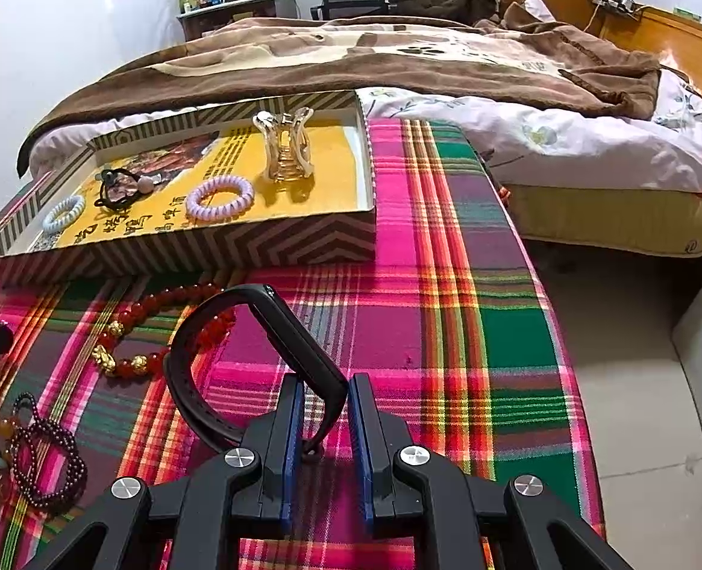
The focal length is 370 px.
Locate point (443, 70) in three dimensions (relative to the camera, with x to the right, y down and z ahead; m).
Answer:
(0.225, -0.499, 0.746)

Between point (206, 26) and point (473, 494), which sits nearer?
point (473, 494)

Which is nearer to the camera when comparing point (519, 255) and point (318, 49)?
point (519, 255)

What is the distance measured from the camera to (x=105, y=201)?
0.27m

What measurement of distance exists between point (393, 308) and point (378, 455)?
0.12 m

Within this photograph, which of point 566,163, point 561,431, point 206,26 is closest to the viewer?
point 561,431

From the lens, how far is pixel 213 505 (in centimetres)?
5.5

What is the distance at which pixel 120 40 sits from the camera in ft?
4.70

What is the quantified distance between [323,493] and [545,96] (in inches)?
31.95

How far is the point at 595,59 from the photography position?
90.8 centimetres

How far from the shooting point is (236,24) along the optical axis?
4.790 feet

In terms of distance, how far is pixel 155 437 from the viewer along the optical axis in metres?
0.14

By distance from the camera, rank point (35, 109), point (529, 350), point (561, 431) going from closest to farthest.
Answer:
point (561, 431) → point (529, 350) → point (35, 109)

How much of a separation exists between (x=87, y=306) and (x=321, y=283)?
0.510 ft

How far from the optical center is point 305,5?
2.13 m

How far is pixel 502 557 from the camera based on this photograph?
5.5cm

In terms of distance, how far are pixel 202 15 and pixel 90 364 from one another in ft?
9.27

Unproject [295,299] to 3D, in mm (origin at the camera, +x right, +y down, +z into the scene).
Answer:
(-29, 7, 194)

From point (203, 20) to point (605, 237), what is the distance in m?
2.76

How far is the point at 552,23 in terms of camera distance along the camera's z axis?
3.993ft

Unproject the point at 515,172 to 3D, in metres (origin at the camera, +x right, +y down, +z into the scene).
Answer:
(0.275, -0.187, 0.554)

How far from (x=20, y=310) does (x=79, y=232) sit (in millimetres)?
87
